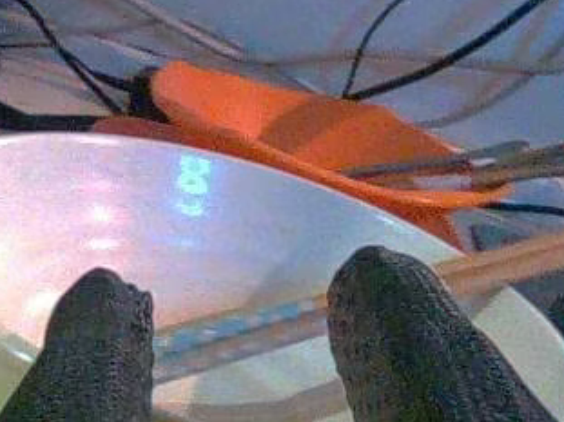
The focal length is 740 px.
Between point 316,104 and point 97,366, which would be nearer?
point 97,366

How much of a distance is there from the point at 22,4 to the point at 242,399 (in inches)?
17.84

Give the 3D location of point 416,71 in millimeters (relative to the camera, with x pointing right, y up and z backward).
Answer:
(90, 95, -523)

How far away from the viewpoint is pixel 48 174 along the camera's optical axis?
0.21 m

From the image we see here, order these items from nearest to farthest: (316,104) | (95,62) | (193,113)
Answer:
(193,113) < (316,104) < (95,62)

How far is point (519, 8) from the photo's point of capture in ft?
1.61

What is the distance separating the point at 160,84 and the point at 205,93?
0.04 metres

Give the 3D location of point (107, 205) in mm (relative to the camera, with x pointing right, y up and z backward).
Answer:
(-54, 1, -221)

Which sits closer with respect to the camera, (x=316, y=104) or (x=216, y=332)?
(x=216, y=332)

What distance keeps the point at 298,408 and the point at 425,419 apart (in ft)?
0.47

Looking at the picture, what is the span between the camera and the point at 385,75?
55.2 cm

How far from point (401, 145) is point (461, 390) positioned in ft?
1.31

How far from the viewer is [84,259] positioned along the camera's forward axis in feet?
0.70

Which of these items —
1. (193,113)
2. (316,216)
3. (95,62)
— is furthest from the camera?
(95,62)

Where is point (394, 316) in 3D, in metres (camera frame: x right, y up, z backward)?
(0.013, -0.013, -0.088)

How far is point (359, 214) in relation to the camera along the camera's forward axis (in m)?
0.24

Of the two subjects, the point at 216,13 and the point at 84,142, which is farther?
the point at 216,13

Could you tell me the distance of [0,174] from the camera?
193mm

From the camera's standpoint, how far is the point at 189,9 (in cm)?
56.6

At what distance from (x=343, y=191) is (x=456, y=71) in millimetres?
290

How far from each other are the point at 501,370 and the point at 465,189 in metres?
0.32

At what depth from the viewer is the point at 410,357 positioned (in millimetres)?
79

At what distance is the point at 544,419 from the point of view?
0.228 feet
